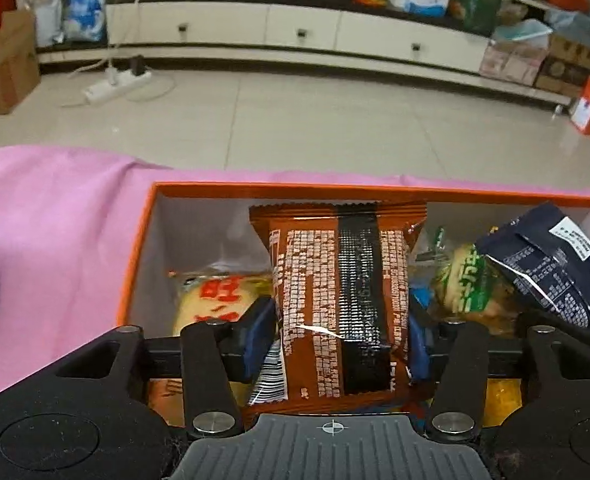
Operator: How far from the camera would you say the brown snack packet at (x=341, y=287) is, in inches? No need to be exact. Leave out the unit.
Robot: 5
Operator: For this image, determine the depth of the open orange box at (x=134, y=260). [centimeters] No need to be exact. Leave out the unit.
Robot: 16
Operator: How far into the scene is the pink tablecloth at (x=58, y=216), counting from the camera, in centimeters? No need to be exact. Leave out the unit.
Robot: 30
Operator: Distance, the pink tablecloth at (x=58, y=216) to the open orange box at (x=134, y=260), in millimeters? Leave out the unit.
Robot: 194
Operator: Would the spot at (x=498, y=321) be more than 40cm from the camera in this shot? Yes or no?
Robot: No
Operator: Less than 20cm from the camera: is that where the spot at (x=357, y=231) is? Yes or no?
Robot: Yes
